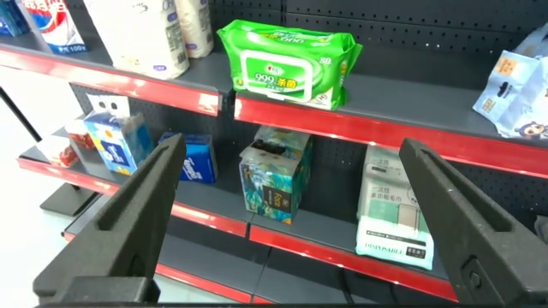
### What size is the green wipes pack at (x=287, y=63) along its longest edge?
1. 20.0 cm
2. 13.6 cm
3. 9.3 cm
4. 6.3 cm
1. 20.0 cm

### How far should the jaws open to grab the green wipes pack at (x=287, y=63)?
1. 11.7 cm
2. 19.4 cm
1. 11.7 cm

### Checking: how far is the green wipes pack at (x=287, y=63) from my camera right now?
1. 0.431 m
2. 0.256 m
1. 0.431 m

